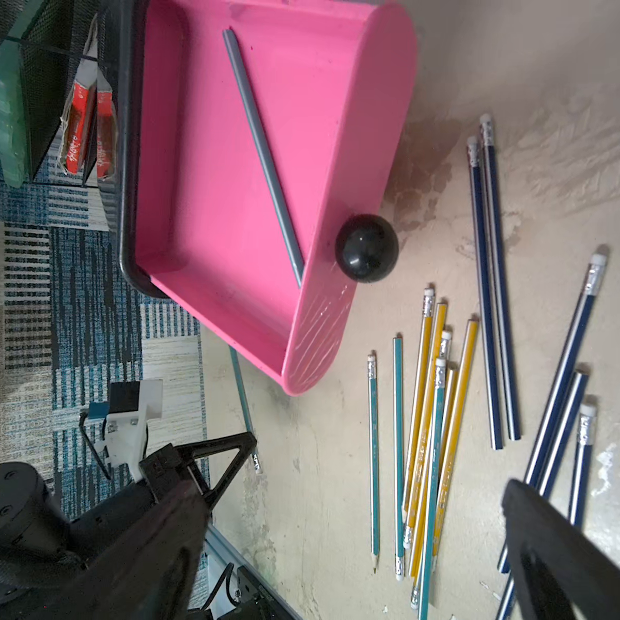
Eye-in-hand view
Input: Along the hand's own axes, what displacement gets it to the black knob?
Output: right 0.5 cm; up 3.6 cm; forward 9.1 cm
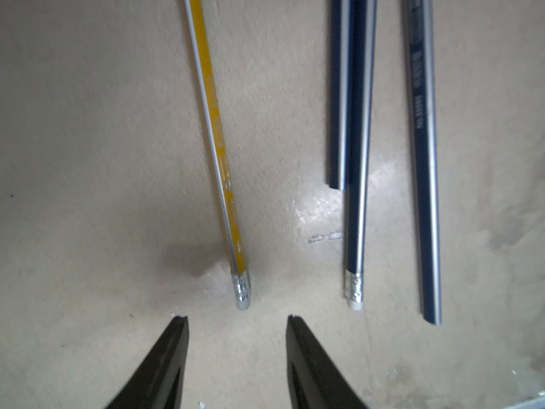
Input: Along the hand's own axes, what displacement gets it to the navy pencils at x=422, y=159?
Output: right 7.2 cm; up 6.0 cm; forward 2.6 cm
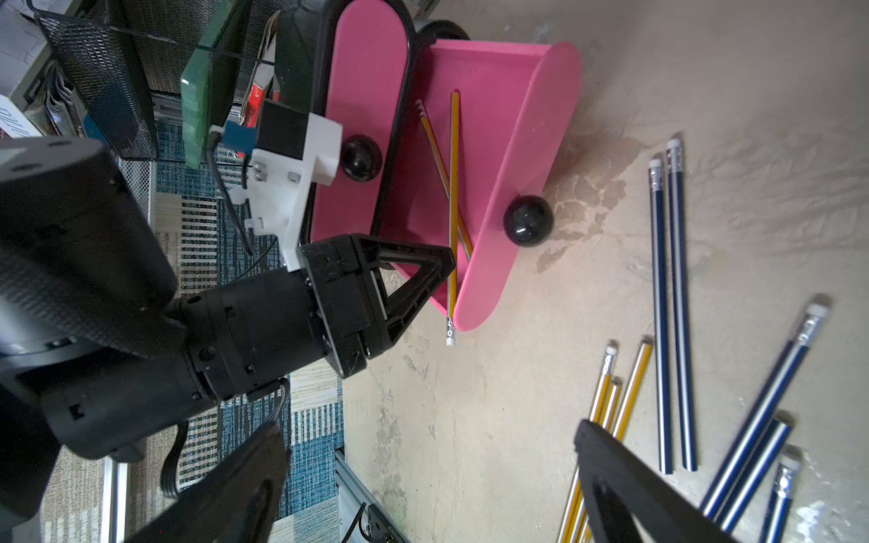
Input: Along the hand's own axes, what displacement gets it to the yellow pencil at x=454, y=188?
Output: right 1.9 cm; up 2.9 cm; forward 19.6 cm
